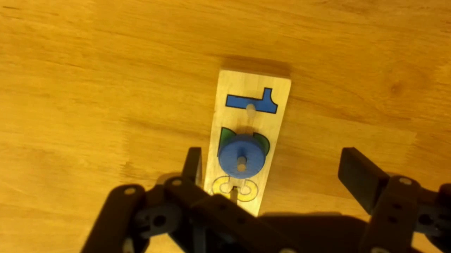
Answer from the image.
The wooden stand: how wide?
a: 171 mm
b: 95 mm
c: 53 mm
c: 53 mm
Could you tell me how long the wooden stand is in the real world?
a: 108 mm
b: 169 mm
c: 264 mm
a: 108 mm
